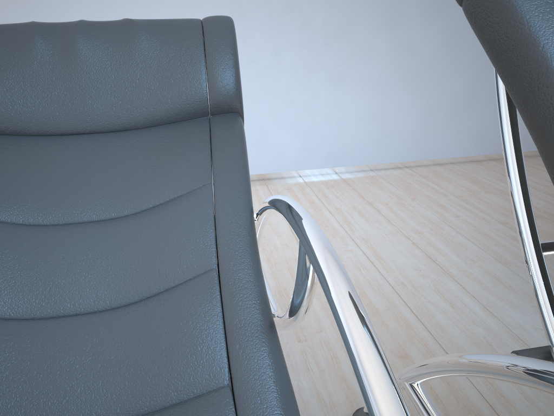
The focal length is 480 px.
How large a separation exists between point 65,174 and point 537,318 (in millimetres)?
1476

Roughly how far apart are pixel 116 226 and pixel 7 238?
0.19m

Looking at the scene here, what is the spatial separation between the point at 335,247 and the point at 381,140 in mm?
1335

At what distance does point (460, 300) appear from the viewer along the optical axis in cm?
169

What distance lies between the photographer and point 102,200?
97 centimetres

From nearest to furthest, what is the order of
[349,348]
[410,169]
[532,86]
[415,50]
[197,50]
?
[349,348] → [532,86] → [197,50] → [415,50] → [410,169]

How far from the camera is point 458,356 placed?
0.68 metres

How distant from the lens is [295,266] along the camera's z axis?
6.48 ft

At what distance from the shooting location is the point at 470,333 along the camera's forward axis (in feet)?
4.94

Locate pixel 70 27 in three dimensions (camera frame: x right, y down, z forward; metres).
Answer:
(-0.48, -0.42, 1.12)

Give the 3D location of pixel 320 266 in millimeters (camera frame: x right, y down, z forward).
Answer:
(49, 66, 538)

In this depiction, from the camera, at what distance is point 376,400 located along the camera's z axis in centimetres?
40

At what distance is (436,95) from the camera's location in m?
3.19

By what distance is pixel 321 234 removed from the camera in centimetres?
60

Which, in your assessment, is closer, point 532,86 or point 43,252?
point 532,86

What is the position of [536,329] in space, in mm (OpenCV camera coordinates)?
(819, 382, 1514)

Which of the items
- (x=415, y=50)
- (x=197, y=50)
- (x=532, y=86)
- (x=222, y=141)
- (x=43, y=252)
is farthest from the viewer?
(x=415, y=50)

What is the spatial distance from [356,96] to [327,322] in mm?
1896

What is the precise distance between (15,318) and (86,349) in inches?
5.7

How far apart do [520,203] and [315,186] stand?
7.79ft

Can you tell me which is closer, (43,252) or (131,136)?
(43,252)

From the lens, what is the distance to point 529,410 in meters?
1.20

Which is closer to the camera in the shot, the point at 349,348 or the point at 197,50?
the point at 349,348
